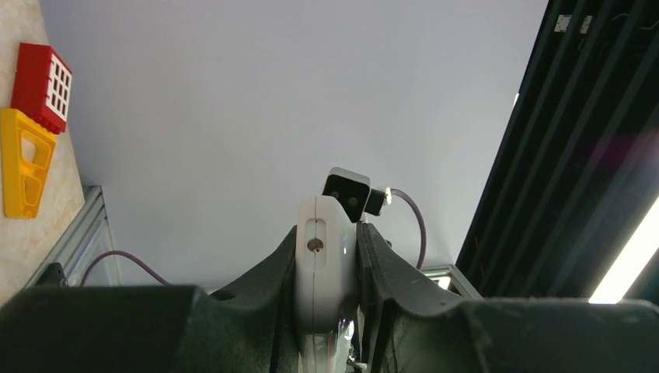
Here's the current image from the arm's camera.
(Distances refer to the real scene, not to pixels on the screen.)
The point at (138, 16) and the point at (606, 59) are 213.6 cm apart.
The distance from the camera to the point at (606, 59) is 172.8 cm.
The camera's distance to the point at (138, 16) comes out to 54.7 cm.
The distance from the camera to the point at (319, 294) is 9.6 cm.
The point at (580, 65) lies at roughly 179.6 cm from the camera.
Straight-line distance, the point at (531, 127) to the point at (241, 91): 202.4 cm.
